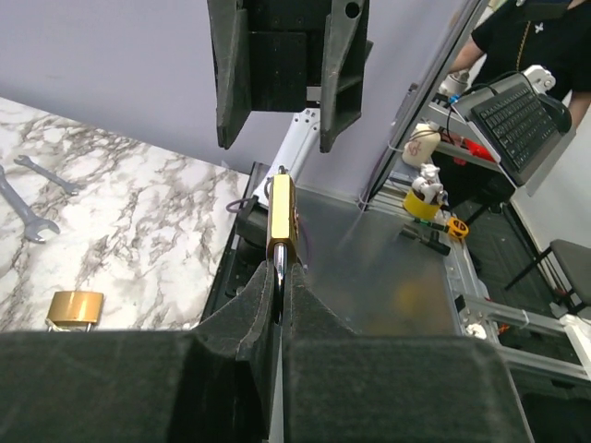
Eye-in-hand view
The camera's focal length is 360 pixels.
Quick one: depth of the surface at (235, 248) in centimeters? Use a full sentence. The picture puts the surface at (235, 248) at a depth of 71.9 cm.
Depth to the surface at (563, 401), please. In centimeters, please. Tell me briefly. The surface at (563, 401) sits 75.7 cm from the camera.
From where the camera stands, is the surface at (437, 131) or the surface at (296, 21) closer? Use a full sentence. Of the surface at (437, 131) and the surface at (296, 21), the lower depth value goes to the surface at (296, 21).
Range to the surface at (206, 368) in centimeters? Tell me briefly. The scene depth at the surface at (206, 368) is 3.6 cm.
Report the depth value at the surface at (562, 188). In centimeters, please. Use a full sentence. Measured from the camera, the surface at (562, 188) is 241.9 cm away.
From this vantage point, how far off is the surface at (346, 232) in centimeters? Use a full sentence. The distance from the camera to the surface at (346, 232) is 85.7 cm.
